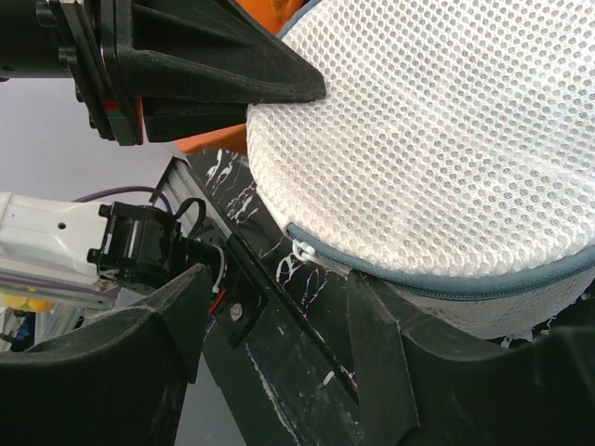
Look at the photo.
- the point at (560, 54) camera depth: 0.146 metres.
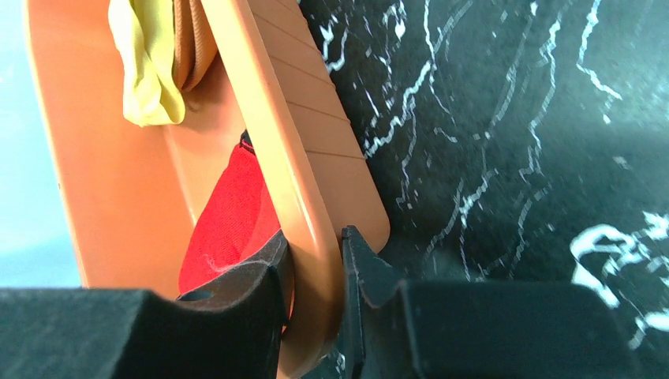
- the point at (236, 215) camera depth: 0.251 metres.
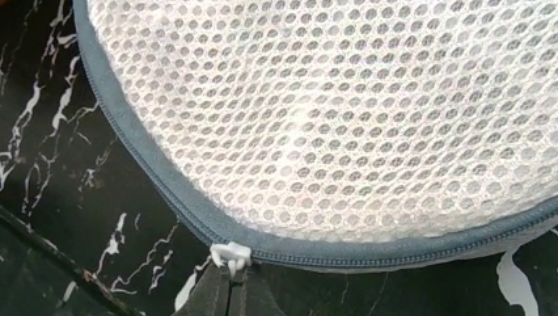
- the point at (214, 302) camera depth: 0.111 metres.
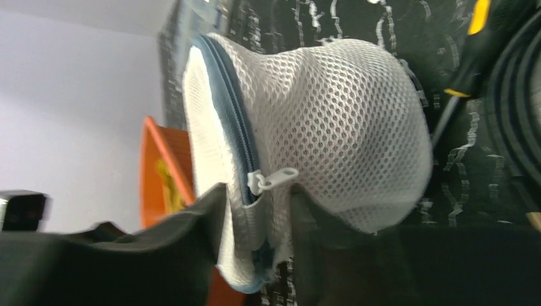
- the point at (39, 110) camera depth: 0.715 metres.
